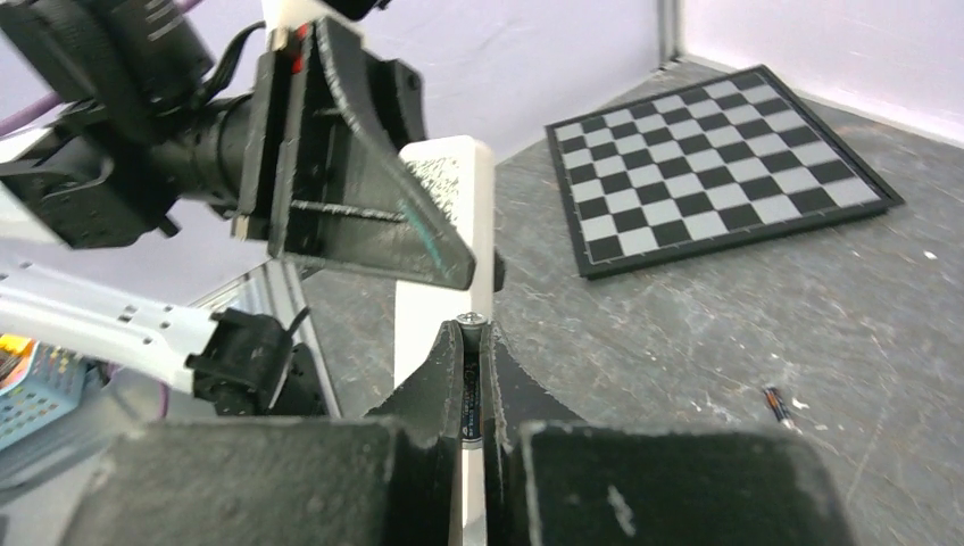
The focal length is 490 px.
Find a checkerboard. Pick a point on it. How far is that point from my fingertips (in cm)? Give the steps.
Where the fingertips would meet: pixel (474, 330), depth ≈ 15.0 cm
Checkerboard: pixel (704, 170), depth ≈ 57.7 cm
Ahead = object depth - fingertip depth = 57.7 - 15.0 = 42.7 cm
Right of the fingertips ≈ 26.7 cm
Down from the fingertips ≈ -14.0 cm
Total distance = sqrt(ahead^2 + right^2 + down^2) = sqrt(42.7^2 + 26.7^2 + (-14.0)^2) = 52.3 cm
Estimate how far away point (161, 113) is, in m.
0.23
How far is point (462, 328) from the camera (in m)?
0.14
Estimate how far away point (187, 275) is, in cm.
71.3
